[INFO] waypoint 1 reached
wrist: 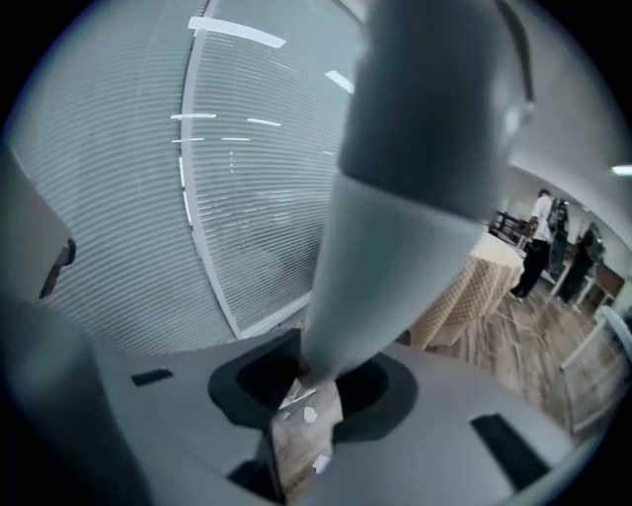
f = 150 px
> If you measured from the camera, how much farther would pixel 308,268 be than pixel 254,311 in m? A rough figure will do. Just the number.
0.25
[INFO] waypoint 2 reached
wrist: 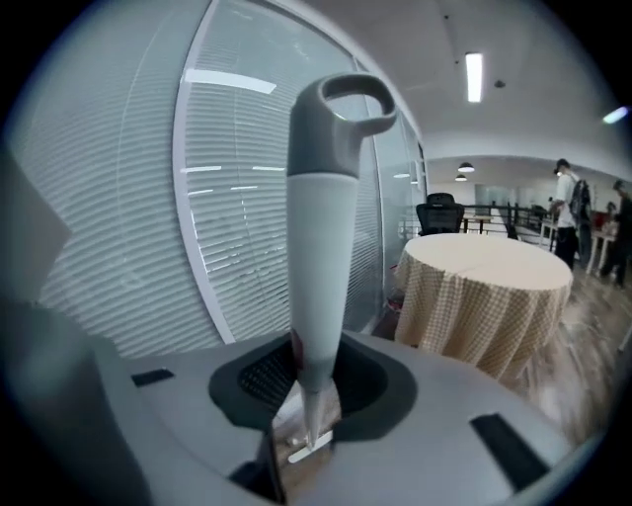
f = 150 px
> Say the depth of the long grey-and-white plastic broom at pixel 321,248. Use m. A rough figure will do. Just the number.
0.06
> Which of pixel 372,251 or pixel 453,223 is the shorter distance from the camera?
pixel 372,251
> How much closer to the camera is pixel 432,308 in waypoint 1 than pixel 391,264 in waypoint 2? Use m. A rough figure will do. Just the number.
0.71
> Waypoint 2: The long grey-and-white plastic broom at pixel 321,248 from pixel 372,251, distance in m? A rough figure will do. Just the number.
1.04
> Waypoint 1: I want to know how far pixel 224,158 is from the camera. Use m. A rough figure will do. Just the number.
0.44
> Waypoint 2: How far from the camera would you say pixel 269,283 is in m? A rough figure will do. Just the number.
0.50
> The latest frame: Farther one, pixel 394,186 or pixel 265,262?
pixel 394,186
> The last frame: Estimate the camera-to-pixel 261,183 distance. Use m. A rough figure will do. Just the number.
0.43
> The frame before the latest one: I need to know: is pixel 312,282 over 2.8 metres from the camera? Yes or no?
No
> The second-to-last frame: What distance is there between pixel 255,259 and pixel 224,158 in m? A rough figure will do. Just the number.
0.47
